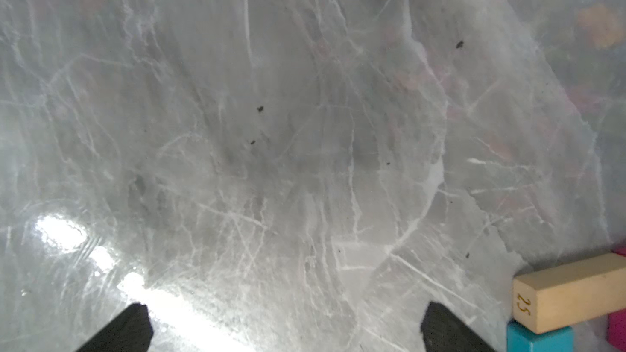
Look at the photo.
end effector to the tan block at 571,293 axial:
0.046 metres.
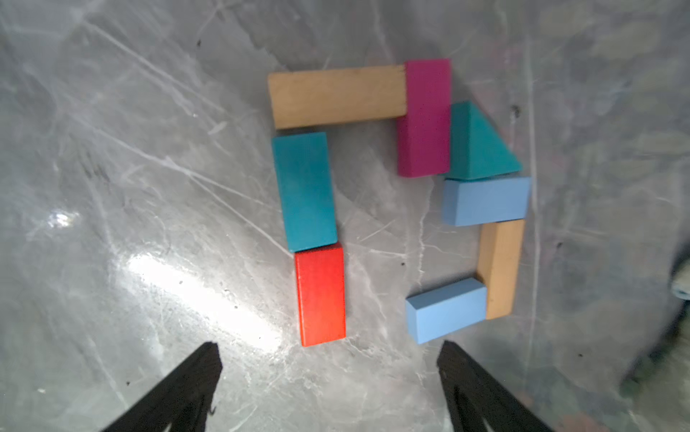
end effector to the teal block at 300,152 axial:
0.068 metres.
